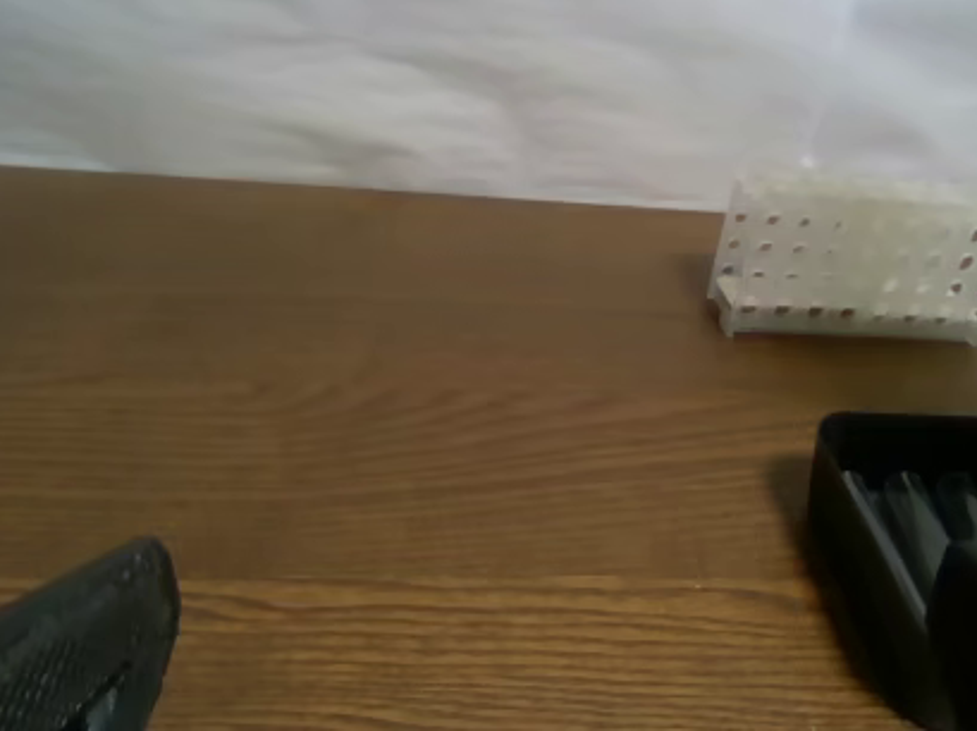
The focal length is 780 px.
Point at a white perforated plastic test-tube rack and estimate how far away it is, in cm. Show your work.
Position in the image: (868, 256)
Edge pixels: (865, 336), (871, 181)
Size in the image = sqrt((871 - 865)**2 + (336 - 181)**2) = 155 px
True size ~ 10.0 cm
Distance from the camera = focal length * true size / size in the image = 780 * 10.0 / 155 = 50.3 cm
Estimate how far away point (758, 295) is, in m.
0.484
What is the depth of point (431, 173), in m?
0.626
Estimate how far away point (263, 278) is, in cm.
48.6
